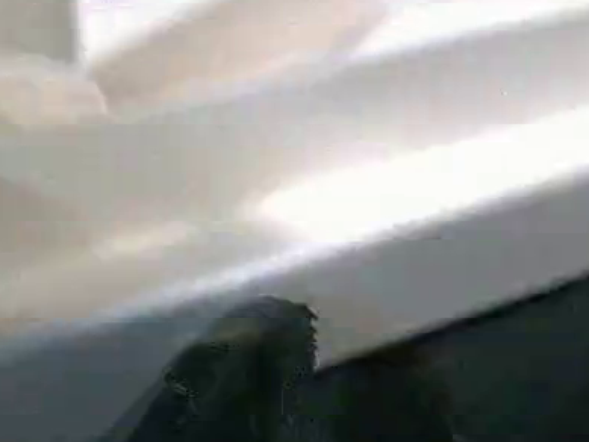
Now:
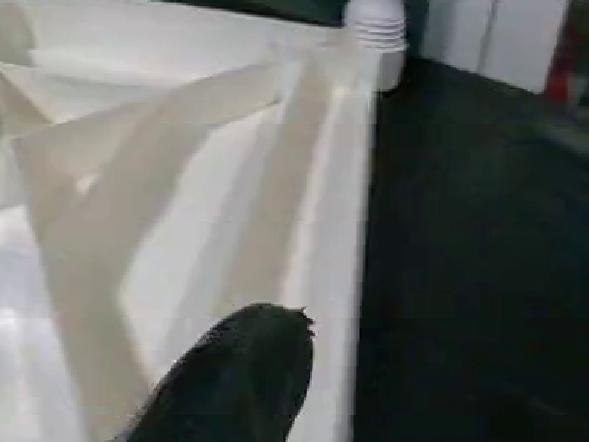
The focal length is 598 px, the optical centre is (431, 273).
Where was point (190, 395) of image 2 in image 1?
on the gripper
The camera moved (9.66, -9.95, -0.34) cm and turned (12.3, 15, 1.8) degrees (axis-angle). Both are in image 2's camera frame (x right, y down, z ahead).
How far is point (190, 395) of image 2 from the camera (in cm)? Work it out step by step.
Same point in image 1: it moves with the camera, so can't triangulate
Depth ≈ 6.6 cm
